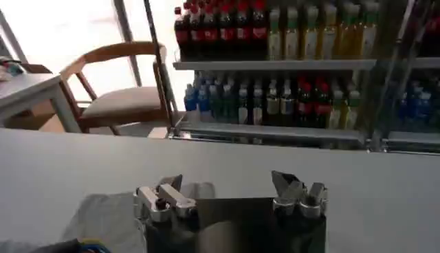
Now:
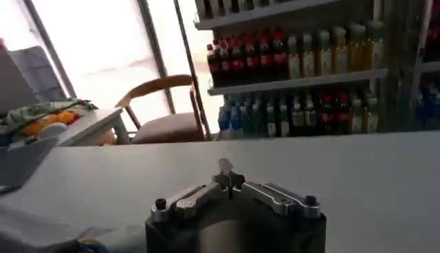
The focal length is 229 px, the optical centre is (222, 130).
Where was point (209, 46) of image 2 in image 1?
[177, 9]
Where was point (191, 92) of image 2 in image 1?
[154, 64]
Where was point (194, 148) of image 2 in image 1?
[123, 147]
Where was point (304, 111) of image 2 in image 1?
[281, 98]
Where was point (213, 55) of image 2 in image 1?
[181, 21]
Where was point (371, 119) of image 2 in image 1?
[350, 115]
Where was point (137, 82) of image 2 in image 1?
[97, 44]
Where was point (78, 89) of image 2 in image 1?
[26, 46]
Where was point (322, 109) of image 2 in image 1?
[300, 98]
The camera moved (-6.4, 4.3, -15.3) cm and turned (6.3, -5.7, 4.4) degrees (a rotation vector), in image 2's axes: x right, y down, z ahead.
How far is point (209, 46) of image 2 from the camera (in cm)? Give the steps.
Match in image 1: (177, 9)
Lens distortion: small
Corrected for the turn = (177, 9) rotated by (-6.3, 5.7, -4.4) degrees = (194, 44)
Parallax in x = 194 - 209 = -15 px
Pixels from centre = 194 - 222 = -28 px
Depth = (focal length · move right - pixels from centre · move ahead) / parallax = (229 · (-6.4) - (-28) · (-15.3)) / (-15) = (-1465.6 - 428.4) / (-15) = -1894 / (-15) = 126.3 cm
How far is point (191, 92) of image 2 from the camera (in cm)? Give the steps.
Match in image 1: (154, 64)
Lens distortion: small
Corrected for the turn = (154, 64) rotated by (-6.3, 5.7, -4.4) degrees = (176, 96)
Parallax in x = 176 - 191 = -15 px
Pixels from centre = 176 - 222 = -46 px
Depth = (focal length · move right - pixels from centre · move ahead) / parallax = (229 · (-6.4) - (-46) · (-15.3)) / (-15) = (-1465.6 - 703.8) / (-15) = -2169.4 / (-15) = 144.6 cm
